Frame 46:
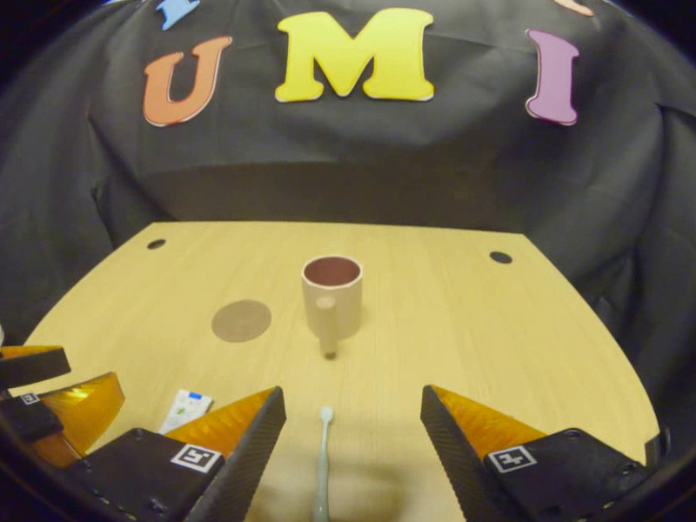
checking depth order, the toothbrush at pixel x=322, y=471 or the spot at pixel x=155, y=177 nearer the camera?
toothbrush at pixel x=322, y=471
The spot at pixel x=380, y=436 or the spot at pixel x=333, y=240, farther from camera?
spot at pixel x=333, y=240
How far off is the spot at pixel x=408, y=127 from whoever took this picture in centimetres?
53.8
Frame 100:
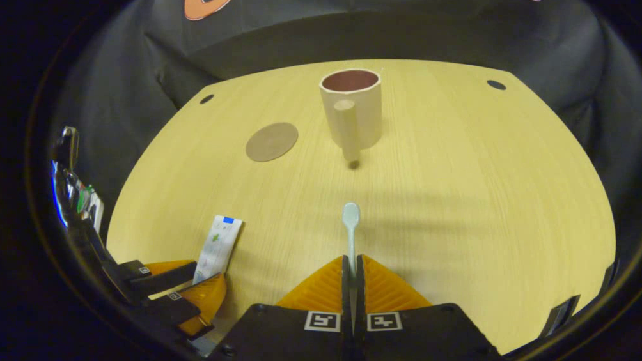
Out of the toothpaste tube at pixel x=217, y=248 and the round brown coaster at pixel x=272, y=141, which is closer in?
toothpaste tube
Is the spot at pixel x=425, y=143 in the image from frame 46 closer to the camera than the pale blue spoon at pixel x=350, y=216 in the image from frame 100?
No
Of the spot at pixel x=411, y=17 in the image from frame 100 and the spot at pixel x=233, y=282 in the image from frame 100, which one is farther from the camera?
spot at pixel x=411, y=17 in the image from frame 100
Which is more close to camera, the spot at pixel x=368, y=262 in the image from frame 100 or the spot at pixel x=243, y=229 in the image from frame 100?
spot at pixel x=368, y=262 in the image from frame 100
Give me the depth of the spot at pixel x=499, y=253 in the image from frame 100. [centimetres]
14.5
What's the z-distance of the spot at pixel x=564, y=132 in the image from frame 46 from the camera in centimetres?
45.4
